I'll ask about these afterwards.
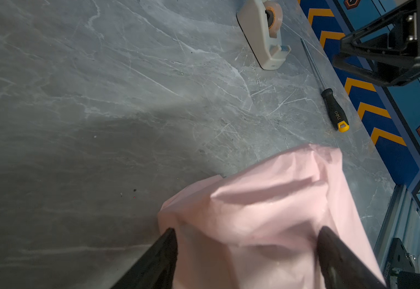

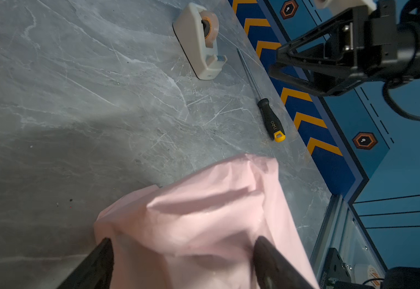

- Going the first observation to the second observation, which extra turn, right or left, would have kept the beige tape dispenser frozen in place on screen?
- left
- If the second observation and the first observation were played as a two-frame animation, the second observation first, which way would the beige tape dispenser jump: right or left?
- right
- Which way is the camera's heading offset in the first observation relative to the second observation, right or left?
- left
